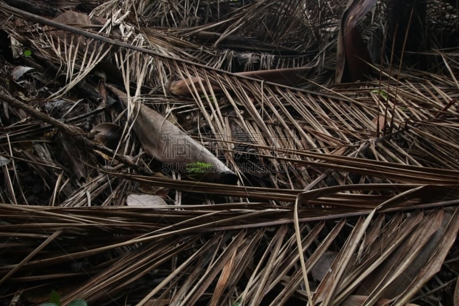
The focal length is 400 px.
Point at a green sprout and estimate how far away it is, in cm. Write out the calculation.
Pixel: (198, 168)
Endpoints: (186, 170), (213, 166)
Apparent span = sqrt((213 - 186)**2 + (170 - 166)**2) = 27 px
Actual span ~ 9.0 cm
Depth = focal length * actual span / apparent span = 400 * 9.0 / 27 = 133.3 cm
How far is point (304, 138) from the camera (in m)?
1.53
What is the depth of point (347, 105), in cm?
175.1
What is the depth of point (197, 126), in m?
1.63
